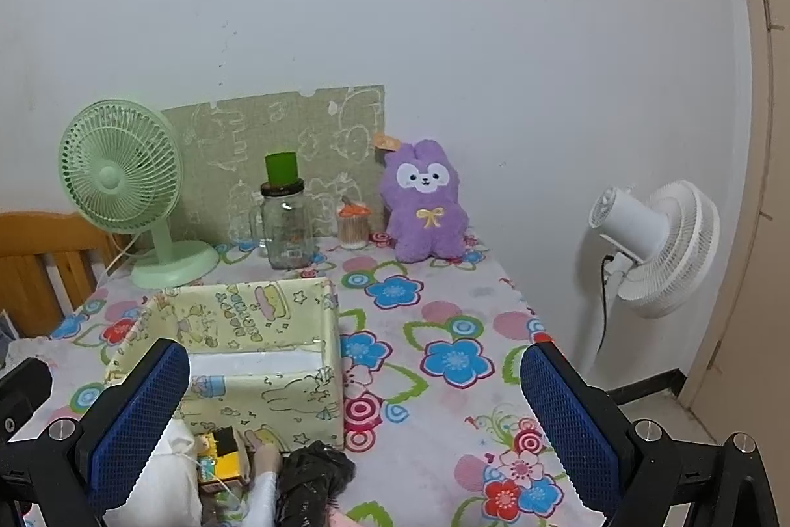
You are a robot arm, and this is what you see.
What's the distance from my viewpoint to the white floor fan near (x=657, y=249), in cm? 60.9 cm.
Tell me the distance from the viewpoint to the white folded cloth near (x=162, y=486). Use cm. 21.2 cm.
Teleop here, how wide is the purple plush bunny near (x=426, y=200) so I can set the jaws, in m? 0.121 m.
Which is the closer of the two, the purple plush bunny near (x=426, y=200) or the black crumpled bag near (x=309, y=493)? The black crumpled bag.
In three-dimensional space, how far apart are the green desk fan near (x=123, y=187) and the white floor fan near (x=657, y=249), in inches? 36.6 in.
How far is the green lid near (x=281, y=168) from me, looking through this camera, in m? 0.619 m.
